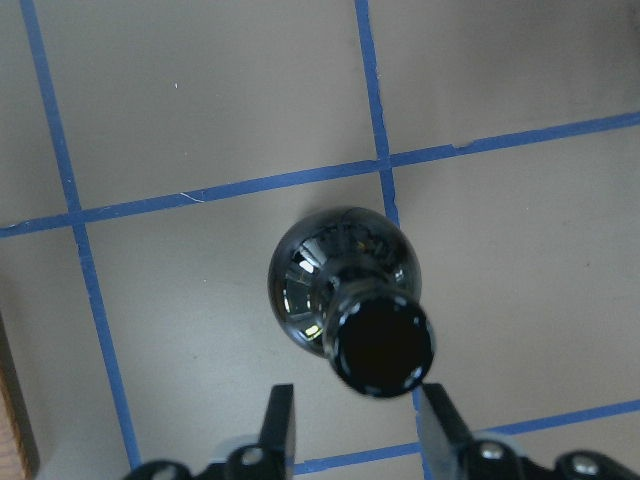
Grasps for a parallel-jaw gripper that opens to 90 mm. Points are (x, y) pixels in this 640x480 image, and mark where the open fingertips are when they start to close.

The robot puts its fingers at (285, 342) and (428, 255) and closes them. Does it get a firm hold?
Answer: Yes

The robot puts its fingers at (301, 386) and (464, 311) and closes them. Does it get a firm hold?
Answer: Yes

